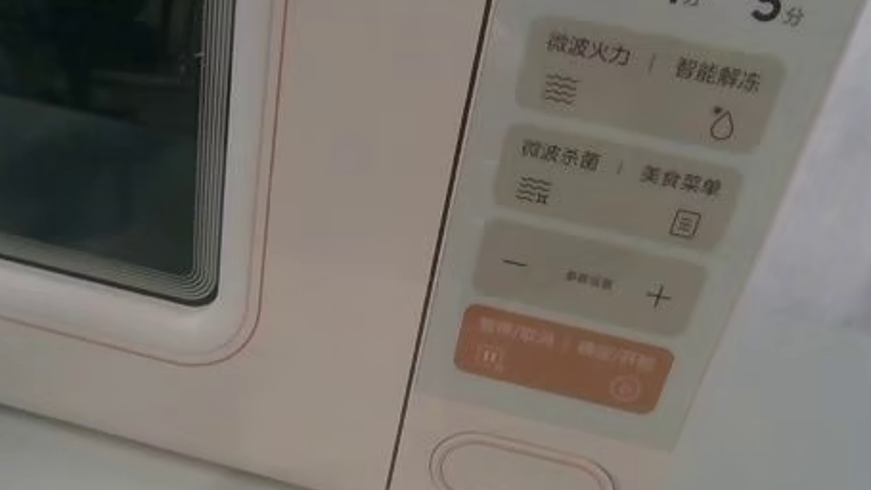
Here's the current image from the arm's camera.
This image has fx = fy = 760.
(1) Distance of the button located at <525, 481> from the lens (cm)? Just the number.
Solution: 23.3
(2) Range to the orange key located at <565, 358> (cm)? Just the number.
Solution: 21.1
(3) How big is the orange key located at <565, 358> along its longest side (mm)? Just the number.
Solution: 58
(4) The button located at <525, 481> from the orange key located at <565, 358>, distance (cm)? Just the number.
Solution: 4.7
